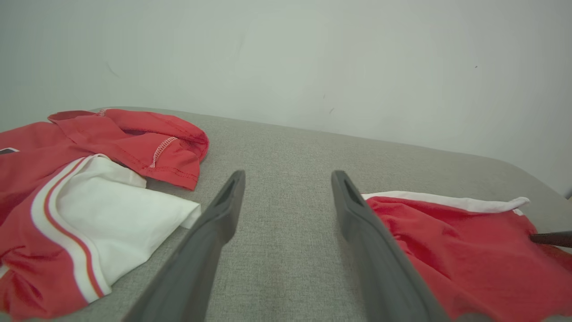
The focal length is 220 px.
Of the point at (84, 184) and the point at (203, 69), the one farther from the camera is the point at (203, 69).
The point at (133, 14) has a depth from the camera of 466 mm.
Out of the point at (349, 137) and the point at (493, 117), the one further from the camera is the point at (493, 117).
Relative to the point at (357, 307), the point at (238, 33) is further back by 330 mm.
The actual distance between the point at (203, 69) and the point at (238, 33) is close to 123 mm.
